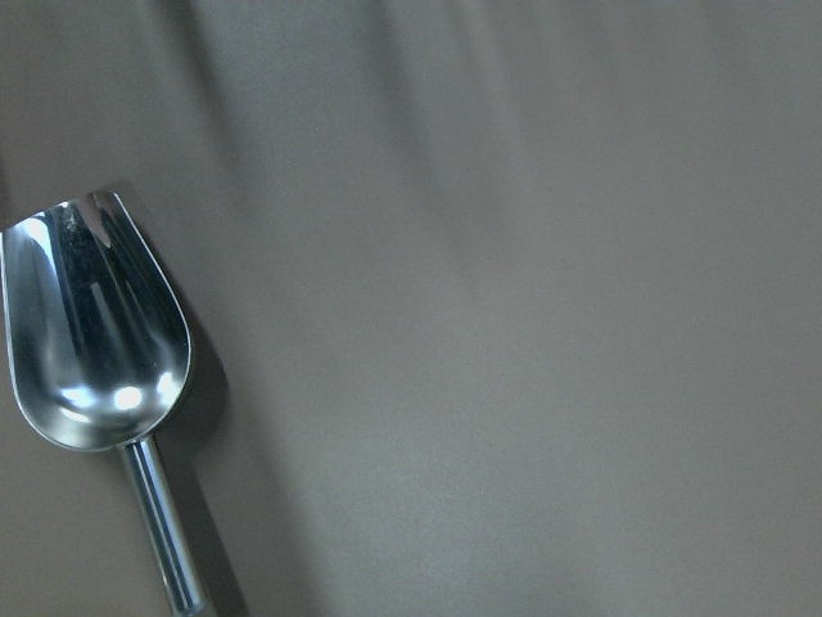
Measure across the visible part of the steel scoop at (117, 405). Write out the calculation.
Physical span ~ 8.3 cm
Edges: (24, 415), (180, 400)
Apparent span = sqrt((180 - 24)**2 + (415 - 400)**2) = 157 px
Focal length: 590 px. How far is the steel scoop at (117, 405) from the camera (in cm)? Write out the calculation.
Depth = focal length * physical span / apparent span = 590 * 8.3 / 157 = 31.2 cm
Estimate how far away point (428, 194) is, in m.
0.37
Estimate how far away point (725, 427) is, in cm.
38.4
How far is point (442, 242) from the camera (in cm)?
37.0
